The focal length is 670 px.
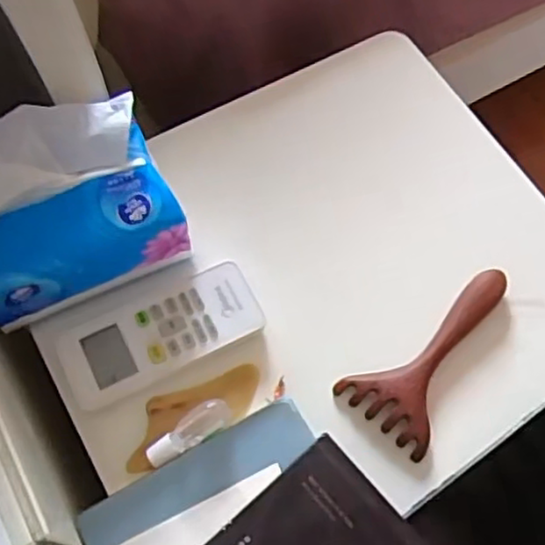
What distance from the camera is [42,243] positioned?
39.0 centimetres

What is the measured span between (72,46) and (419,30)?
16.83 inches

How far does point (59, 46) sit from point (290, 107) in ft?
0.65

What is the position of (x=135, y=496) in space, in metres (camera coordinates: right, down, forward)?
(-0.081, 0.132, 0.392)

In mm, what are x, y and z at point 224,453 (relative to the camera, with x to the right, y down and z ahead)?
(-29, 109, 405)

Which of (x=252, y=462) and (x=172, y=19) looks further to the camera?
(x=172, y=19)

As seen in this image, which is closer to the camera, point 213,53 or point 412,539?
point 412,539

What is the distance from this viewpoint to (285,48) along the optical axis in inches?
24.71

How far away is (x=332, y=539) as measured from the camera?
371mm

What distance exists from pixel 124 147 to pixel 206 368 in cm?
15.1

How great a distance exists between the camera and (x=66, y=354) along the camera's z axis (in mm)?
426

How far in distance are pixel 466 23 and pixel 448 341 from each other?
45.6 centimetres

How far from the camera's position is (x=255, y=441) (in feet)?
1.34

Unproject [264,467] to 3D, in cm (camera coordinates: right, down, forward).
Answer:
(-0.5, 11.8, 40.6)

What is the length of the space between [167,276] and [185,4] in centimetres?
24.3

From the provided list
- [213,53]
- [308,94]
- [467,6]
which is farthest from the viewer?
[467,6]

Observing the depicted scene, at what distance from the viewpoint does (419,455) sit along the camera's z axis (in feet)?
1.39

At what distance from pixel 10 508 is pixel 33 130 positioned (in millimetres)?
225

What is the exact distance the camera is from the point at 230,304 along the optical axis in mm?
442

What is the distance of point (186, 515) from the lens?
389mm

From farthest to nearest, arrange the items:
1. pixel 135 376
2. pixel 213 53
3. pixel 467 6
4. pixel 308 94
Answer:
pixel 467 6 → pixel 213 53 → pixel 308 94 → pixel 135 376

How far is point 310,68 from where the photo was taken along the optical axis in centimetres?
54.4

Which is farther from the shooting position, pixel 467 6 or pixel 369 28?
pixel 467 6
